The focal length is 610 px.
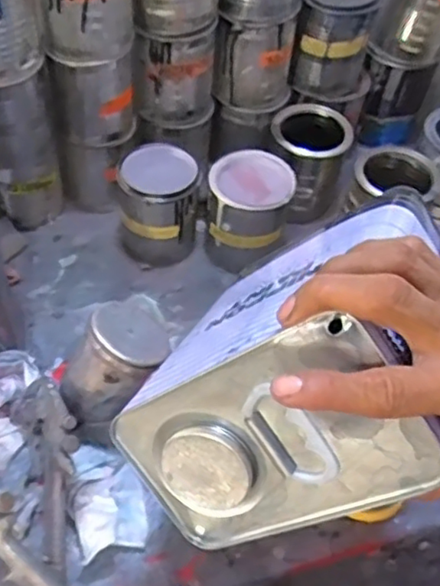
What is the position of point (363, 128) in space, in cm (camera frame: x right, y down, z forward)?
(20.6, -23.7, 96.8)

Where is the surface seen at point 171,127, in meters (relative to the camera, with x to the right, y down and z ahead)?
(-0.066, -0.206, 0.806)

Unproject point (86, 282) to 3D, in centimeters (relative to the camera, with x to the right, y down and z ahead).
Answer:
(-17.2, -1.2, 76.8)

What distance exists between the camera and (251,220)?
743 millimetres

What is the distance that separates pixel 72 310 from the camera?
0.733 m

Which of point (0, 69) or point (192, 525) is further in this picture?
point (0, 69)

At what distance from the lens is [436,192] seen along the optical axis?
0.763m

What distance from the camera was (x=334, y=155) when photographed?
78.7 cm

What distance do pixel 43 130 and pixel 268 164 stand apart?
269 mm

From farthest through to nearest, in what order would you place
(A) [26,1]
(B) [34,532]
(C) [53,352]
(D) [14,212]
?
(D) [14,212]
(C) [53,352]
(A) [26,1]
(B) [34,532]

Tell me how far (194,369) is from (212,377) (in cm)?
1.8

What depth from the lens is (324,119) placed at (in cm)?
84.2

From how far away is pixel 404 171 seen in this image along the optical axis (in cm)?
81.8

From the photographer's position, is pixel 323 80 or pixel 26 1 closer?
pixel 26 1

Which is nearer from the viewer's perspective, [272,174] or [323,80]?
[272,174]

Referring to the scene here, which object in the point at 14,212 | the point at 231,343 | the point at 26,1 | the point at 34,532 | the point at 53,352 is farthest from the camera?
the point at 14,212

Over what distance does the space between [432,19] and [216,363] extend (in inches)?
25.93

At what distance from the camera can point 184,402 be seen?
1.079 ft

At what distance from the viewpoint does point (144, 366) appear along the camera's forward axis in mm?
542

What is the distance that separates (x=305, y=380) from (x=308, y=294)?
0.126ft

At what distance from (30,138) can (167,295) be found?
245 mm

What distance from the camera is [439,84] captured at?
1.059m

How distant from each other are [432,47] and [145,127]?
1.239 feet
